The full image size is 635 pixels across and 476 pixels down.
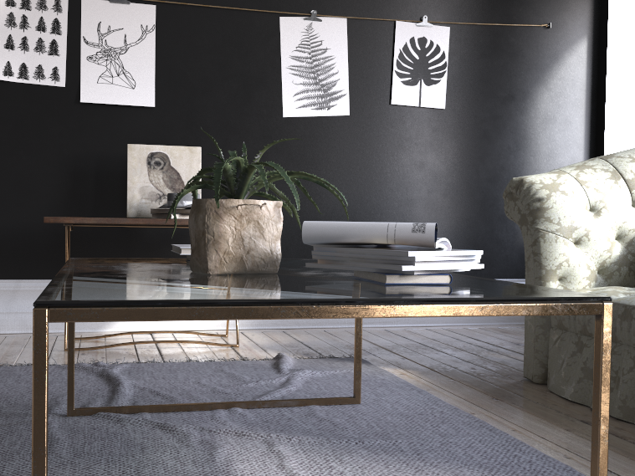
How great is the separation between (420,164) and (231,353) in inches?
80.9

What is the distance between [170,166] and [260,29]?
1.15 metres

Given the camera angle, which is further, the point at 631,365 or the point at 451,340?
the point at 451,340

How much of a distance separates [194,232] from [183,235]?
290 centimetres

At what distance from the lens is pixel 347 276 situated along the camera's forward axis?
1.91m

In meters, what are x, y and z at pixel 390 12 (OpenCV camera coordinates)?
(0.49, -1.54, 5.11)

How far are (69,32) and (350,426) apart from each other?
3199mm

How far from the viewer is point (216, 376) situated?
10.8 ft

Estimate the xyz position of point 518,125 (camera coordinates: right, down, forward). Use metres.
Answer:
(1.44, -0.80, 5.41)

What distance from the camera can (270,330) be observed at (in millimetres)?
4819

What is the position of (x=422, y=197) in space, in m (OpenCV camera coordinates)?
(0.73, -0.28, 5.21)

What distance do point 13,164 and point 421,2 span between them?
2.92 m

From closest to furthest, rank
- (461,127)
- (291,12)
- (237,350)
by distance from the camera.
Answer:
(237,350) < (291,12) < (461,127)

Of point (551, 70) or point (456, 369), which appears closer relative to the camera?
point (456, 369)

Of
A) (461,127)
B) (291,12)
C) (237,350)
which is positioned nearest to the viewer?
(237,350)

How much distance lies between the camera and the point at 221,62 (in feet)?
15.7

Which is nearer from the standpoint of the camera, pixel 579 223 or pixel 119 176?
pixel 579 223

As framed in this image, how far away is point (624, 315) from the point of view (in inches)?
112

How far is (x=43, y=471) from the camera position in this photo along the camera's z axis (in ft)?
3.92

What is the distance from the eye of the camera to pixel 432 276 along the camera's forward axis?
1692mm

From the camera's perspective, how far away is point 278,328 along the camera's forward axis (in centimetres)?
490

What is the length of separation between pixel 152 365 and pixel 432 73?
2.90m

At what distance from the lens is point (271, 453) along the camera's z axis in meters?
2.22
